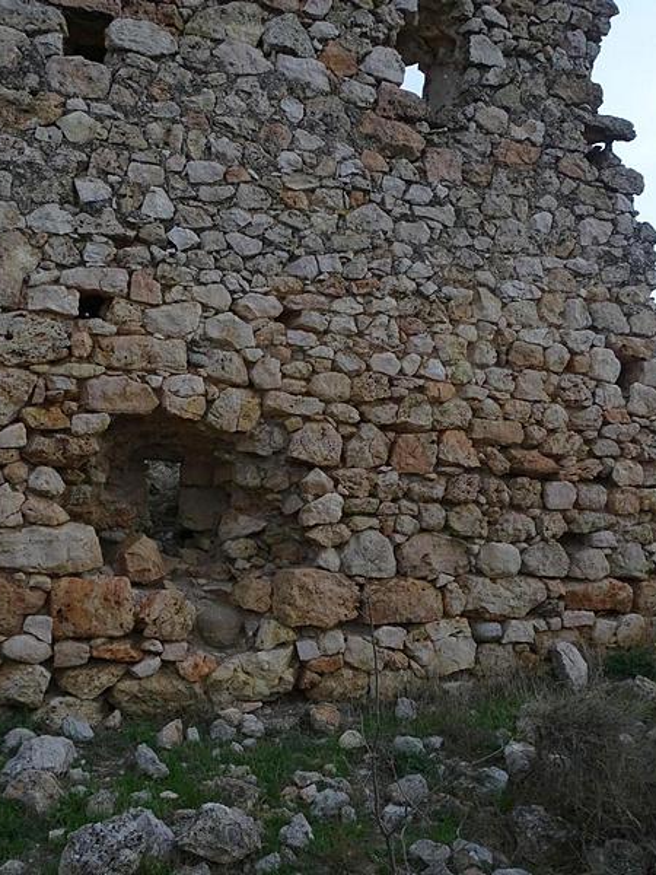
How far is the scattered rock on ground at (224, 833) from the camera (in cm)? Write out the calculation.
Endpoints: (176, 835), (261, 835)
Real size ≈ 30.2 cm
Apparent size = 261 - 176 = 85 px
Focal length ≈ 820 px
Depth = focal length × real size / apparent size = 820 × 30.2 / 85 = 291.3 cm
